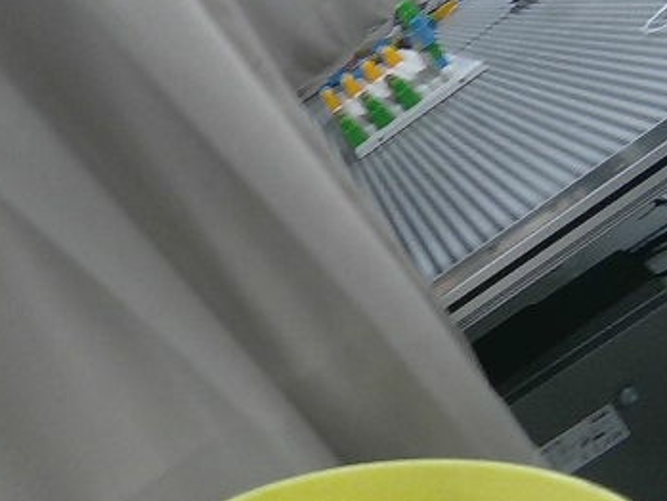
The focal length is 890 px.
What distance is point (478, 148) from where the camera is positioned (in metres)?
1.318

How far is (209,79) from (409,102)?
998mm

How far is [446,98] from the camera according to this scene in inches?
68.68

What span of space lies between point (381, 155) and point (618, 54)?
532 millimetres

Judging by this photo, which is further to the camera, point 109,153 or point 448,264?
point 448,264

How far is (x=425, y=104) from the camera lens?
1.732 meters

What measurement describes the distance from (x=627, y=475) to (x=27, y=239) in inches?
35.79

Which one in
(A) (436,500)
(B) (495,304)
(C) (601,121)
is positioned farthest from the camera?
(C) (601,121)

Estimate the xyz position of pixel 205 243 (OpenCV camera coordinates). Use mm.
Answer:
(-135, -7, 940)

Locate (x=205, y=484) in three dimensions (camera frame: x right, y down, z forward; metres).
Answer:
(-0.143, 0.262, 0.997)

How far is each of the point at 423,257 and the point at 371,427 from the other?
214 mm

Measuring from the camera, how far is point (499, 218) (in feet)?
3.320

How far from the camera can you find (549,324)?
1395 mm

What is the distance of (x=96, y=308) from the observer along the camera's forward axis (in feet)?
3.145

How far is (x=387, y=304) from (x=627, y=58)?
0.606 meters

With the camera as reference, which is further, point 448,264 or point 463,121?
point 463,121

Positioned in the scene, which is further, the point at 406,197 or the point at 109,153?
the point at 406,197

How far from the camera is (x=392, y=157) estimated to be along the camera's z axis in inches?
63.21

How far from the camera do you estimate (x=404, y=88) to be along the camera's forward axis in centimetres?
177.4

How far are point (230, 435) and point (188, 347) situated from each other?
0.487 feet

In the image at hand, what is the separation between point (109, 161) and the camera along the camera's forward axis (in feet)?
2.978

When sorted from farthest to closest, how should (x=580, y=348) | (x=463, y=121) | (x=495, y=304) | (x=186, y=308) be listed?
1. (x=463, y=121)
2. (x=580, y=348)
3. (x=495, y=304)
4. (x=186, y=308)

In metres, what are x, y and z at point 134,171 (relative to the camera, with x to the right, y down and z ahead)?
(-0.205, -0.082, 0.917)
